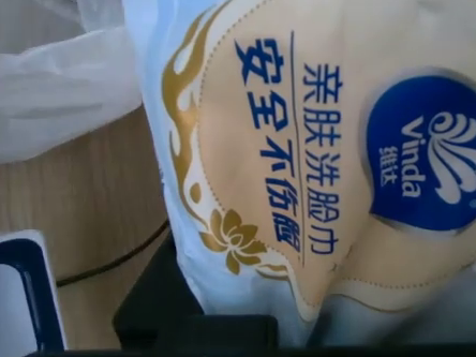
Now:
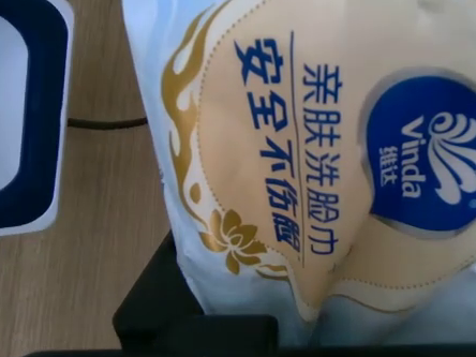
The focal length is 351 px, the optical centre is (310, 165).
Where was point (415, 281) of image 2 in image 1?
moved
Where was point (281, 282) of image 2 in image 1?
moved
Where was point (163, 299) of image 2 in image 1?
on the gripper
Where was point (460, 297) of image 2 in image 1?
moved
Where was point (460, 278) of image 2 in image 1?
moved
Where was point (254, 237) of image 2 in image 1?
moved
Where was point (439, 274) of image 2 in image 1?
moved
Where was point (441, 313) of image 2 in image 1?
moved
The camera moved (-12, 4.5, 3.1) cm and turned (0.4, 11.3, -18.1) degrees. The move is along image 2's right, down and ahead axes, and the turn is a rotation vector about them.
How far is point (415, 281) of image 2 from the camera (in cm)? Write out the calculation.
In image 1: it moved, so can't triangulate
Estimated depth ≈ 6.7 cm
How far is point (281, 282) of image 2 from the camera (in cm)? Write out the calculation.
In image 1: it moved, so can't triangulate
Estimated depth ≈ 7.1 cm
